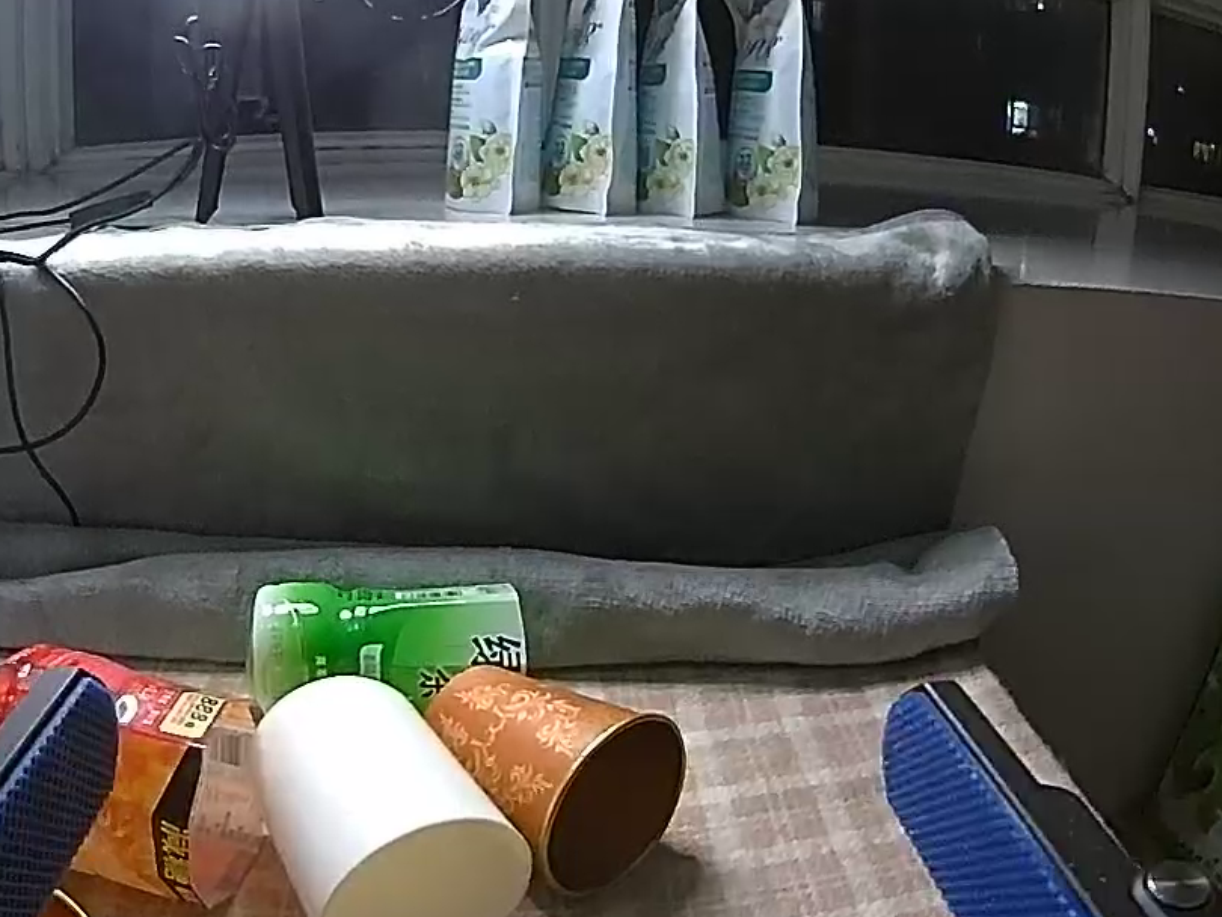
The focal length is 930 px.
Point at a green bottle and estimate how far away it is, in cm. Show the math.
Position in the image: (408, 638)
Edges: (249, 646), (525, 646)
Span in pixels = 525 - 249 = 276 px
Real span: about 11.6 cm
Distance from the camera = focal length * real span / span in pixels = 930 * 11.6 / 276 = 39.1 cm
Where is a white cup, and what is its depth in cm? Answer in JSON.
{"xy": [399, 857], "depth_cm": 25.3}
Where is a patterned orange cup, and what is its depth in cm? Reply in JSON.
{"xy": [549, 741], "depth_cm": 30.6}
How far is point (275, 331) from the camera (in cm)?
44.2
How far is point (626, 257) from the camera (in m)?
0.439
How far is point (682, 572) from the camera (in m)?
0.438
